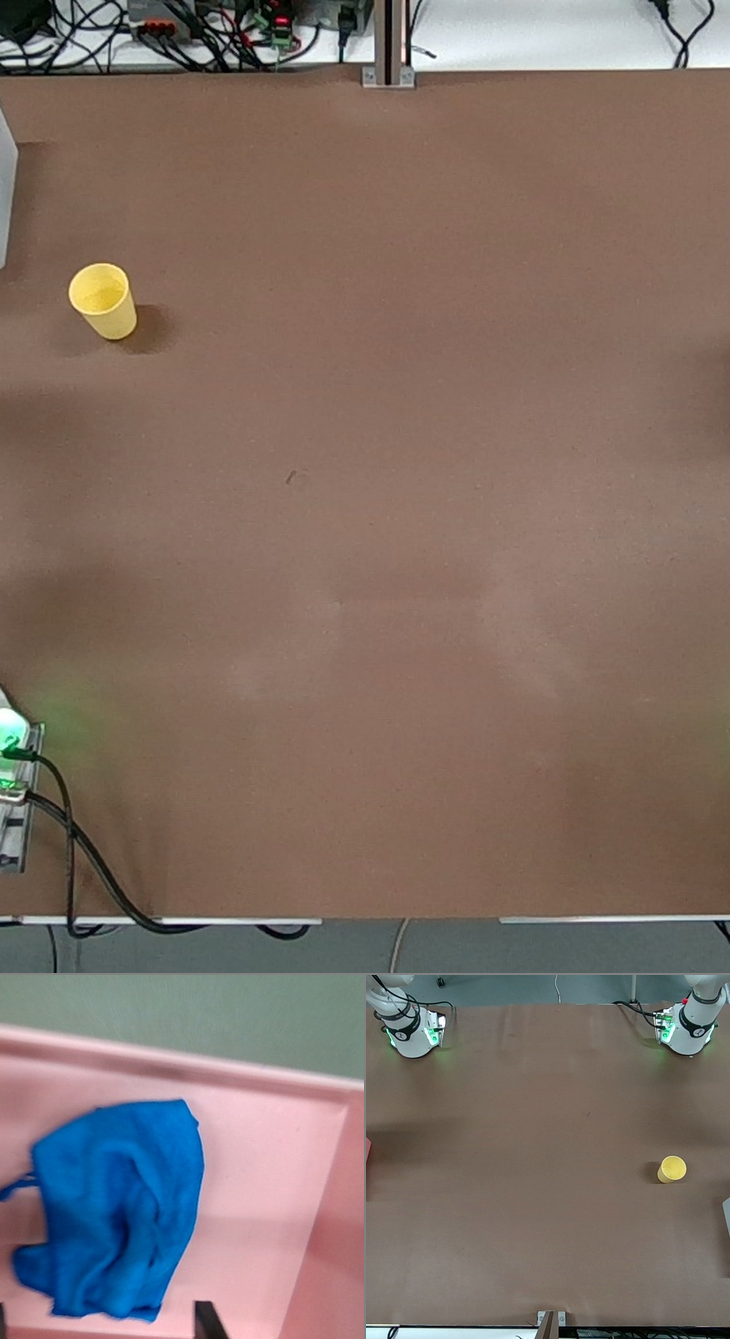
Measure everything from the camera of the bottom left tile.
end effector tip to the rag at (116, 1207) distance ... 0.11m
